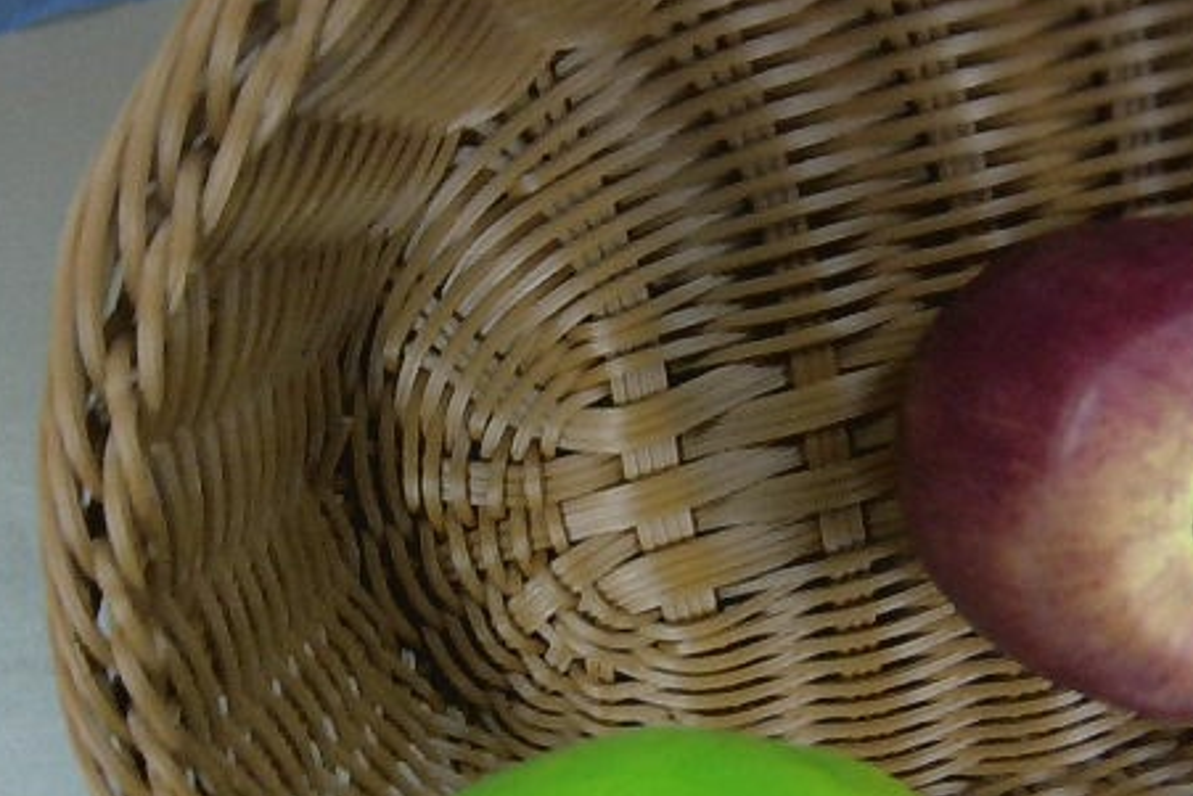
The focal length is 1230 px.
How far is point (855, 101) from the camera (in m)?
0.22
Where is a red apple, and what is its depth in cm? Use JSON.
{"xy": [1151, 413], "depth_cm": 16.9}
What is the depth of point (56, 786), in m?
0.26
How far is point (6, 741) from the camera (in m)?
0.25
